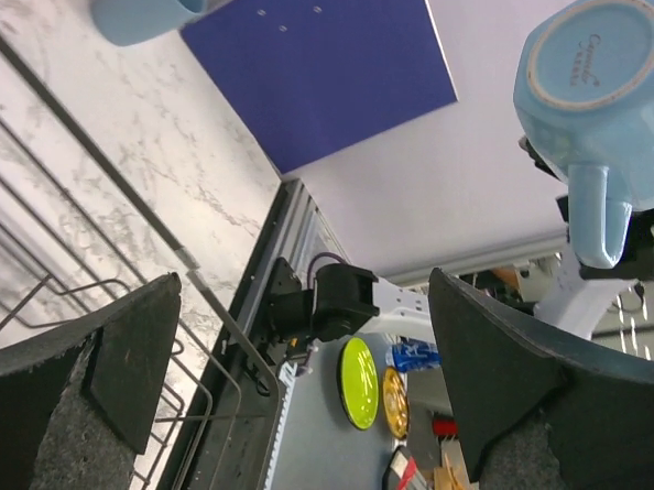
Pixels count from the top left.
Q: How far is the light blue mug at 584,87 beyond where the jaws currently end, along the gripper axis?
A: 2.7 inches
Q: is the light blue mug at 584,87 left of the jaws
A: no
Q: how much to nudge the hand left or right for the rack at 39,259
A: left by 8.3 inches
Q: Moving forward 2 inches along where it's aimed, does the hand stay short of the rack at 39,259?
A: yes
